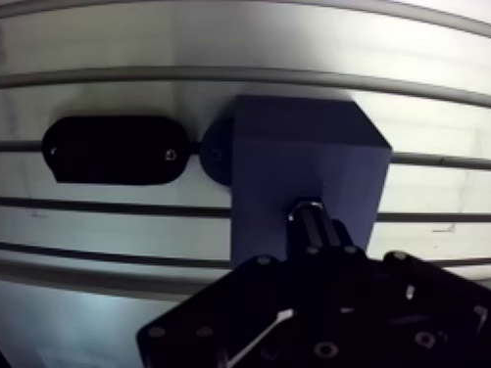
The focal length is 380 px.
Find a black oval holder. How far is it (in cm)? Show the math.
Position in the image: (112, 149)
Endpoints: (117, 115), (117, 184)
Size in the image = 184 - 115 = 69 px
True size ≈ 4.5 cm
Depth = focal length × true size / size in the image = 380 × 4.5 / 69 = 24.8 cm
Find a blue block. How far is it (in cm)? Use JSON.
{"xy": [309, 157], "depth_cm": 16.9}
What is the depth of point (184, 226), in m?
0.275
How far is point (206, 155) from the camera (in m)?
0.235
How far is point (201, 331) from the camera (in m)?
0.097
